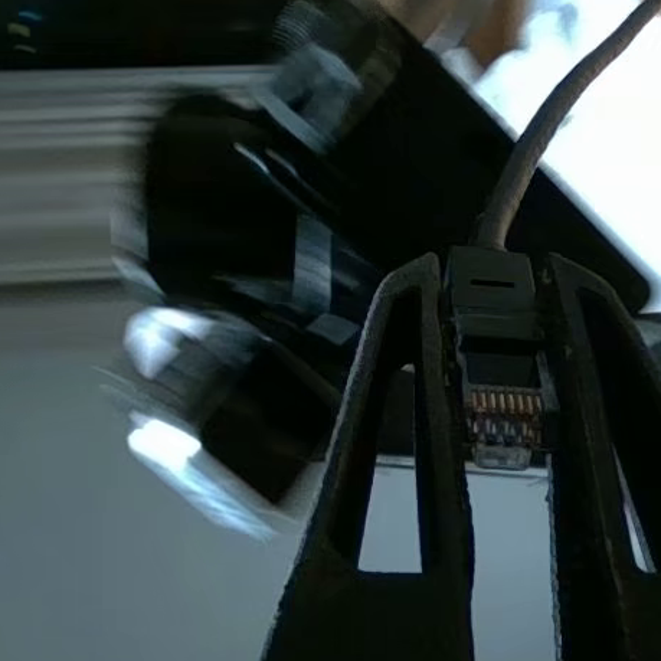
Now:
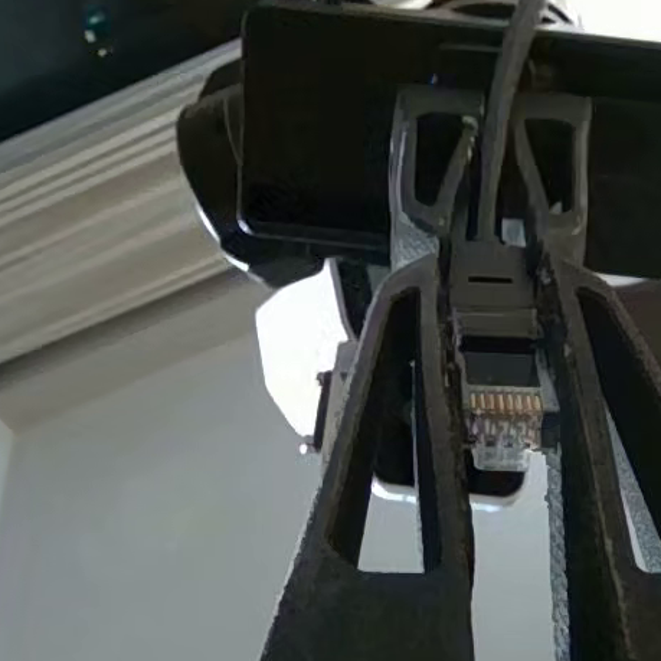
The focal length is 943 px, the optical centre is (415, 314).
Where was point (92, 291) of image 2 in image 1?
out of view
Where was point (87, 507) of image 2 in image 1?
out of view
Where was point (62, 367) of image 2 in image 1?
out of view
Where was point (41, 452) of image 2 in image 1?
out of view
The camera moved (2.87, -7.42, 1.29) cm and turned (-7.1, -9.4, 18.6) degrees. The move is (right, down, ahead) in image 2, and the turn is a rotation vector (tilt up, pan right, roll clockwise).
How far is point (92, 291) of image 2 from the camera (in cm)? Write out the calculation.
Match in image 1: out of view, so can't triangulate
Depth ≈ 271.8 cm
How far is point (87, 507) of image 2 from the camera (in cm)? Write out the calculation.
Match in image 1: out of view, so can't triangulate
Depth ≈ 250.8 cm
